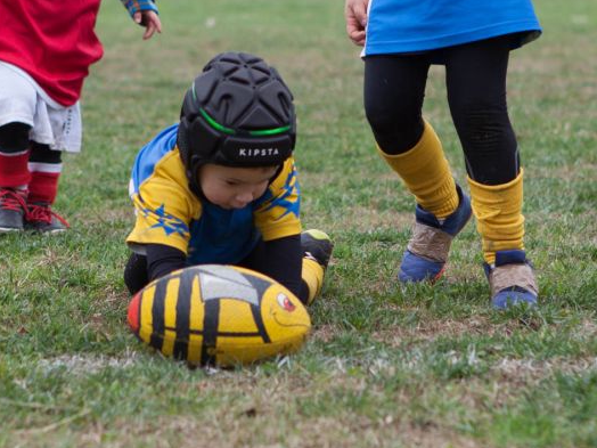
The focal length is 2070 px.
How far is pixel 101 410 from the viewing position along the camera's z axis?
5.44 meters

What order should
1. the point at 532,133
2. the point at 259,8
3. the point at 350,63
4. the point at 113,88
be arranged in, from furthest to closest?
the point at 259,8 > the point at 350,63 > the point at 113,88 > the point at 532,133

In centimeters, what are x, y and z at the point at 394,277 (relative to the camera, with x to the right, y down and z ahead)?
(40, 22, 857)

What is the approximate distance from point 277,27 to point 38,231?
26474 mm

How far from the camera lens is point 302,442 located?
16.6ft

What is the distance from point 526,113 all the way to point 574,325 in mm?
11192

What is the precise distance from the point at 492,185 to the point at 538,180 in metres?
5.21

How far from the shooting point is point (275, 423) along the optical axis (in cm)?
526

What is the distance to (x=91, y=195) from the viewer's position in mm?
12179

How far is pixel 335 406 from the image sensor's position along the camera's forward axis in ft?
17.9

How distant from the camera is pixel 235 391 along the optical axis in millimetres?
5757

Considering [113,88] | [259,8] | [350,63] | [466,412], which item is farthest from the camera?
[259,8]

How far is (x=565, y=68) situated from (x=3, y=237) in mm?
15532

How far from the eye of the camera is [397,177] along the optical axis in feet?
43.2

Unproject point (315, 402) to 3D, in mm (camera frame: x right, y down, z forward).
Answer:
(44, 475, 5501)

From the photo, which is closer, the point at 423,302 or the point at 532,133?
the point at 423,302

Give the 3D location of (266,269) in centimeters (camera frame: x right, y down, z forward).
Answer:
(-12, 16, 739)

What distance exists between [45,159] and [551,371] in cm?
540

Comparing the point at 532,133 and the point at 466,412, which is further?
the point at 532,133

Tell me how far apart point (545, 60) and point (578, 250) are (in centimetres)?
1740

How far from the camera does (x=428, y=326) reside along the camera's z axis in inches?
279

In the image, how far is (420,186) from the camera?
822 centimetres

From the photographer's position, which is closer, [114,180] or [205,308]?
[205,308]
